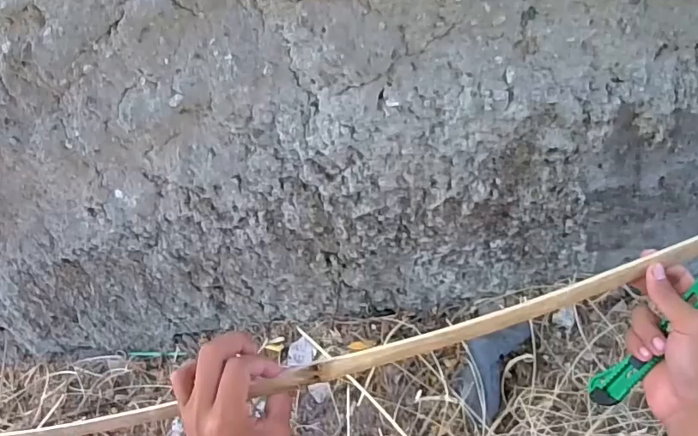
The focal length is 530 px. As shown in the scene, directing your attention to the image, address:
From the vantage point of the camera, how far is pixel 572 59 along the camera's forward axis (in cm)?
66.8

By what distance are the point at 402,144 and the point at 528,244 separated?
0.313 m

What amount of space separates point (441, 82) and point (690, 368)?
49.8cm

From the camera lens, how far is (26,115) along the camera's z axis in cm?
70.4

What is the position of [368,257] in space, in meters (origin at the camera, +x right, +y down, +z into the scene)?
(0.032, 0.067, 0.897)

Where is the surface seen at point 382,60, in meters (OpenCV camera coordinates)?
(0.040, -0.207, 0.674)

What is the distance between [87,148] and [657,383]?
80.0 cm

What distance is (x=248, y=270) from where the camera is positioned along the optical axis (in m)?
0.925

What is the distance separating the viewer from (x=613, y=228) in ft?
2.891

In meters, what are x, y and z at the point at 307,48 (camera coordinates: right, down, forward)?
(-0.057, -0.219, 0.665)

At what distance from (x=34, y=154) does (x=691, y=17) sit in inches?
40.47

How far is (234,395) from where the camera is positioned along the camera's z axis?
0.336 metres

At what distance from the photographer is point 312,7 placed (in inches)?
24.78

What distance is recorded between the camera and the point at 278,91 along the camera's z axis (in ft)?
2.331

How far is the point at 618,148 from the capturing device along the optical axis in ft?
2.498

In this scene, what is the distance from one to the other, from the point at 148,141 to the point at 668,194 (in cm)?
87.5

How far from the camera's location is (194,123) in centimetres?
74.0
